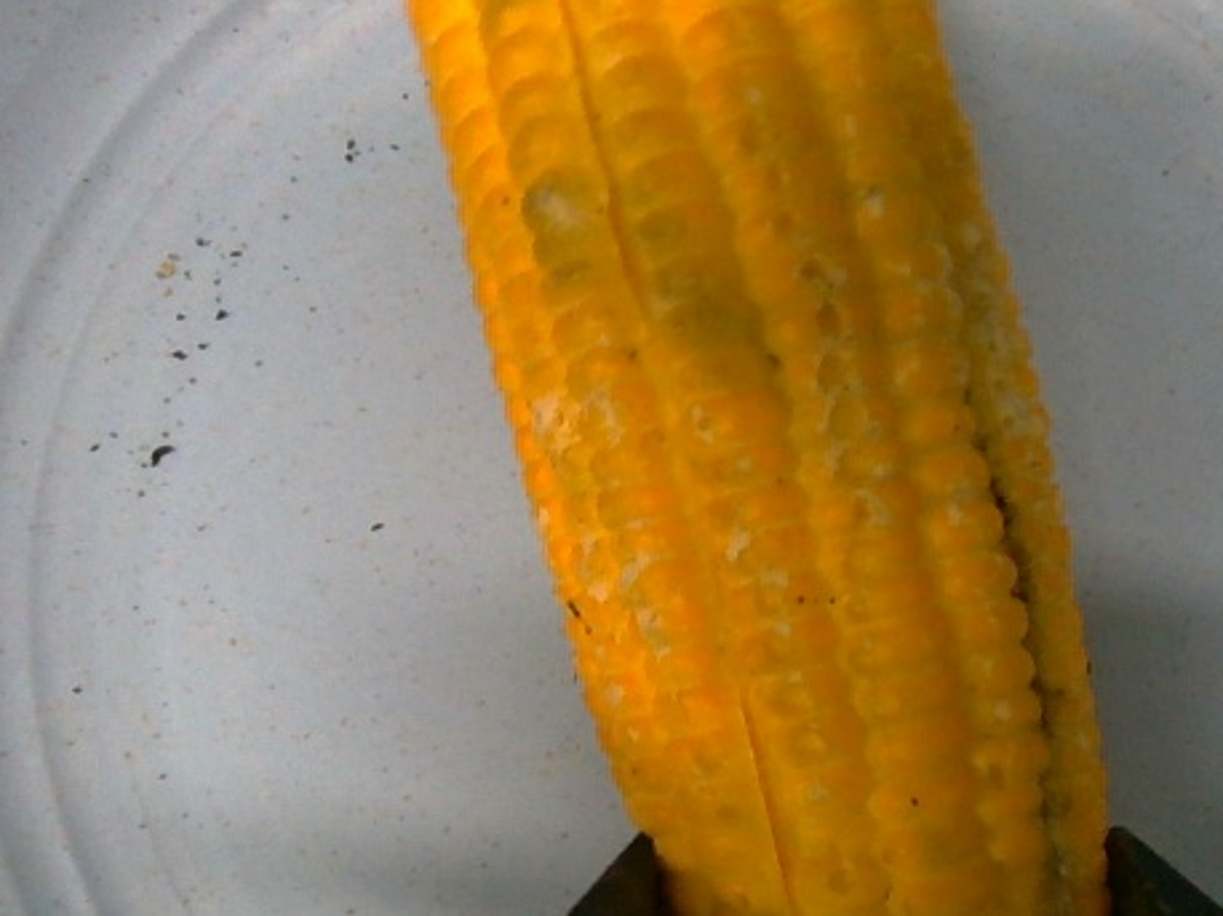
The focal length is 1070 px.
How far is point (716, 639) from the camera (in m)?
0.083
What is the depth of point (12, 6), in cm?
11.2
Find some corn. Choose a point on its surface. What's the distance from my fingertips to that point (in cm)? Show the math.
Where the fingertips would meet: at (857, 855), depth ~ 10.0 cm
Corn: at (746, 297), depth ~ 8.0 cm
Forward = object depth - fingertip depth = 8.0 - 10.0 = -2.0 cm
Right of the fingertips ~ -1.0 cm
Down from the fingertips ~ -4.7 cm
Straight-line distance = sqrt(forward**2 + right**2 + down**2) = sqrt((-2.0)**2 + (-1.0)**2 + (-4.7)**2) = 5.2 cm
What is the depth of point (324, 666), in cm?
13.0
